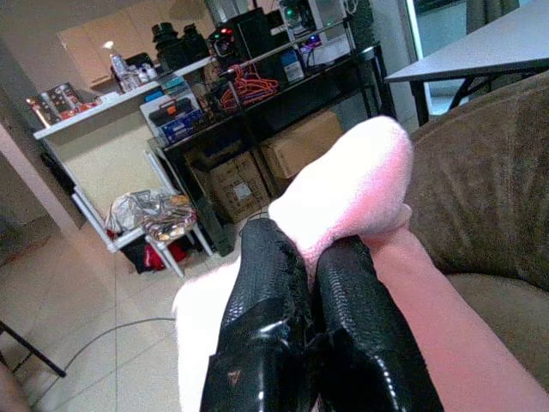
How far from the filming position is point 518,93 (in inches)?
24.38

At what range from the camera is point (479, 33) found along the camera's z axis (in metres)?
1.089

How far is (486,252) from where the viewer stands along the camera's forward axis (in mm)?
677

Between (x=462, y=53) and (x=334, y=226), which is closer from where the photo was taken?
(x=334, y=226)

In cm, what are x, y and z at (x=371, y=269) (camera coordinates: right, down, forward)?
(2.0, 1.4, 7.3)

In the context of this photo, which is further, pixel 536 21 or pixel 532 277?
pixel 536 21

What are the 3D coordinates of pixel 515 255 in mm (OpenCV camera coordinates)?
(443, 99, 640)

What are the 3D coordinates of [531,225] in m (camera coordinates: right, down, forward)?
(0.439, 0.041, 0.593)

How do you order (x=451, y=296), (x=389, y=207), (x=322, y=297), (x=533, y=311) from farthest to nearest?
(x=533, y=311) → (x=451, y=296) → (x=389, y=207) → (x=322, y=297)

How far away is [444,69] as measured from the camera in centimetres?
88.3

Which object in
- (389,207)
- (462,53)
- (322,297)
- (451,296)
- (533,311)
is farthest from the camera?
(462,53)

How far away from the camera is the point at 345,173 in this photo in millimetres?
88

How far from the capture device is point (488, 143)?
633mm

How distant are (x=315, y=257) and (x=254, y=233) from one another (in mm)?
15

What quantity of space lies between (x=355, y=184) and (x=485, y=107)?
2.307ft

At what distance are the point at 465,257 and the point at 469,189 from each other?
14.7 cm

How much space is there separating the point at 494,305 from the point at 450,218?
0.172 metres

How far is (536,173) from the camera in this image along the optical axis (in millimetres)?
574

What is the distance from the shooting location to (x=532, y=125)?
582 millimetres

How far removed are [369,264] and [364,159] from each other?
0.028 metres

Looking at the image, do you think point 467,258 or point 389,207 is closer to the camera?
point 389,207

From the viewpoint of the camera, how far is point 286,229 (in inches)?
3.31

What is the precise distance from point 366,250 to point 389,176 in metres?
0.022
